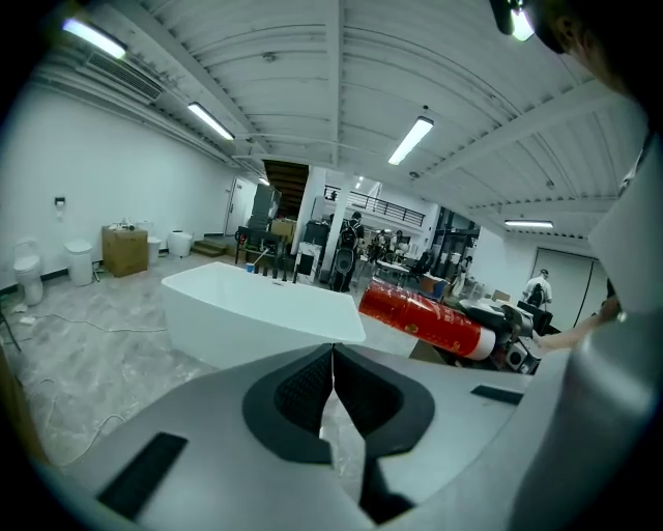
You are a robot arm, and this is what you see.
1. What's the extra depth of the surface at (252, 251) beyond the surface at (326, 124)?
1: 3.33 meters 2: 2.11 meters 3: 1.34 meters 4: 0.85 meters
3
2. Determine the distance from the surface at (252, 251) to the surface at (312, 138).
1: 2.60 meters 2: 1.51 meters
1
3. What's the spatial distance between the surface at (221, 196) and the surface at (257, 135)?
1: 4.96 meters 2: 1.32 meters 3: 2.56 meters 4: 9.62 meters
3
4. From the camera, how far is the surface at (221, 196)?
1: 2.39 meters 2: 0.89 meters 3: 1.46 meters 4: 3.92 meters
4
